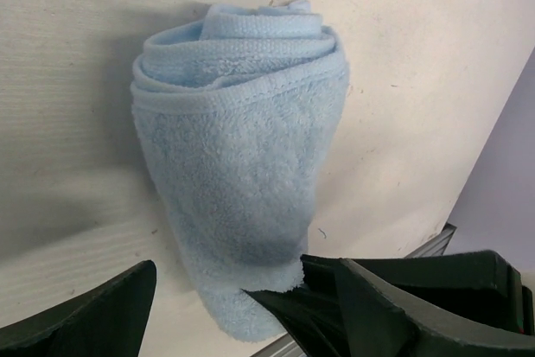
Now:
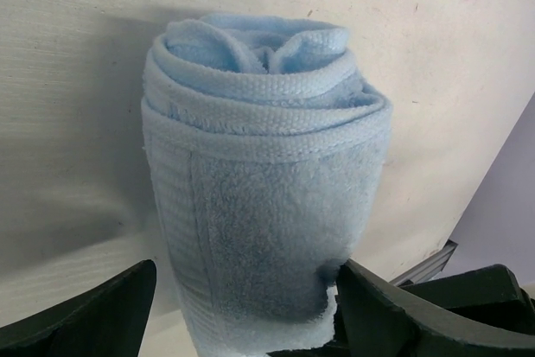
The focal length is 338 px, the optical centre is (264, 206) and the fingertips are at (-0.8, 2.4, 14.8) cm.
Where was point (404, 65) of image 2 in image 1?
[378, 49]
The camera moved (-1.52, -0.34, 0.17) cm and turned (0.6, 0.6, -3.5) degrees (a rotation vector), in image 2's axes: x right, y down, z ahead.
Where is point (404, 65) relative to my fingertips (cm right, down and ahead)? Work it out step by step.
Same point in image 1: (378, 49)
Lens distortion: small, but the point shifts too little to triangulate reliably
Depth by eye ≈ 24.5 cm
Right of the camera ≈ 10.3 cm
Down from the camera ≈ -10.4 cm
From the fingertips = (right, down, depth) − fingertips = (10.3, -10.4, 24.5) − (-0.8, 2.4, 14.8) = (11.1, -12.8, 9.7) cm
Between the fingers? no
